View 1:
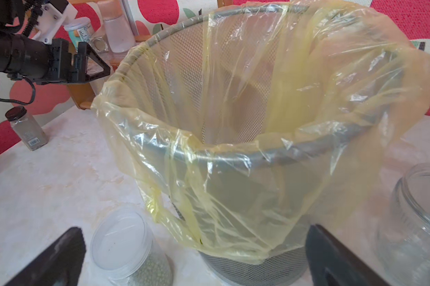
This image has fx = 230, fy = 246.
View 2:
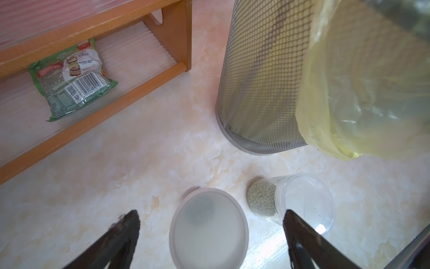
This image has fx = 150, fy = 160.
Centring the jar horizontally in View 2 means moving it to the left.
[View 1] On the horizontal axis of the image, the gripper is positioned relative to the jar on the right.
